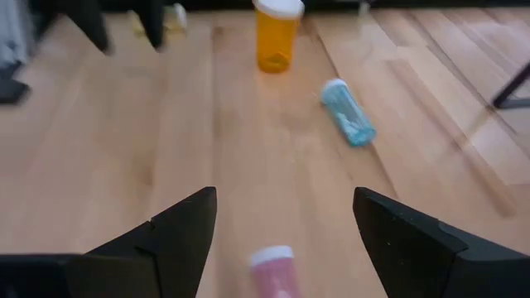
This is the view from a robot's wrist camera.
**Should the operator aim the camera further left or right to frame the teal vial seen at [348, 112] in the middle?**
Right

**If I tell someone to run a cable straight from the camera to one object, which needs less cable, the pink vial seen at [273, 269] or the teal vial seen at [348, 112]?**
The pink vial

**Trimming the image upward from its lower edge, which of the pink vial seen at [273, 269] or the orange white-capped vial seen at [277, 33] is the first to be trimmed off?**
The pink vial

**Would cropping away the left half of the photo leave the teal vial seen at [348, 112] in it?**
Yes

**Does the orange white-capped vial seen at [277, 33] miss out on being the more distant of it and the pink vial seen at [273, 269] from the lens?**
No

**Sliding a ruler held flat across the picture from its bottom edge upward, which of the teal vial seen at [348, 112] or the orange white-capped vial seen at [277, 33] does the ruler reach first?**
The teal vial

